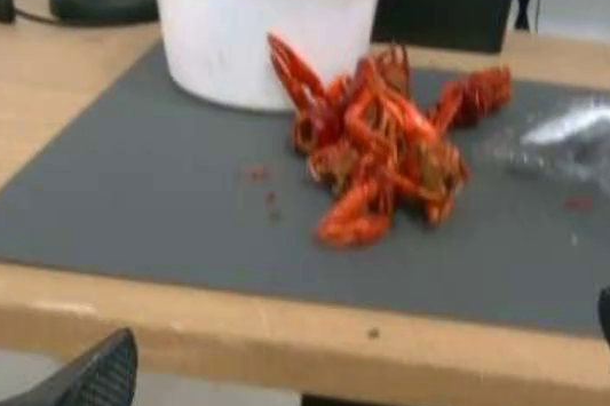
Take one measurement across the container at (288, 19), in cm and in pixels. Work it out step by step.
Real size ≈ 18.3 cm
Edge pixels: (159, 13), (372, 24)
Size in the image = sqrt((372 - 159)^2 + (24 - 13)^2) = 213 px
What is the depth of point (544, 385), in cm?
26.2
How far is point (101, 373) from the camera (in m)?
0.105
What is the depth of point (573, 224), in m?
0.376
